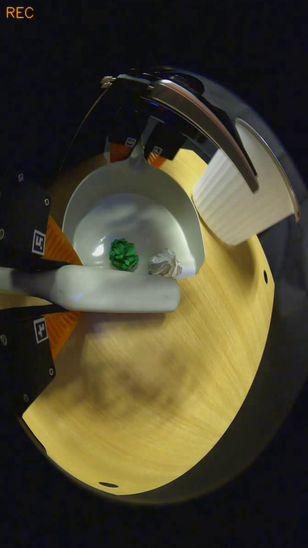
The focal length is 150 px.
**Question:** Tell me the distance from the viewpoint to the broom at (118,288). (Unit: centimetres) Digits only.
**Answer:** 11.1

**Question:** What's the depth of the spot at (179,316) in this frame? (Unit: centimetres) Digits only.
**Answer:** 19.8

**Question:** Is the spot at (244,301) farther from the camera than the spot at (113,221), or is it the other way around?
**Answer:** spot at (244,301)

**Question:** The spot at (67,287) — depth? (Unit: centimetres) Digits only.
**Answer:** 9.3

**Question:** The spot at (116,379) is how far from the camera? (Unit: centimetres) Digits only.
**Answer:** 14.3

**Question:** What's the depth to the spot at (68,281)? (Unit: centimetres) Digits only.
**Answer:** 9.4

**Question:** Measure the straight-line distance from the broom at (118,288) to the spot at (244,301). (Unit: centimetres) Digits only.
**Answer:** 31.9

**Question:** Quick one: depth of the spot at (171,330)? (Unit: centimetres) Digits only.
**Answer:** 18.9

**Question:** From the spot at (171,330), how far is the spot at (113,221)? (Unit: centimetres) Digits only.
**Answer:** 17.5

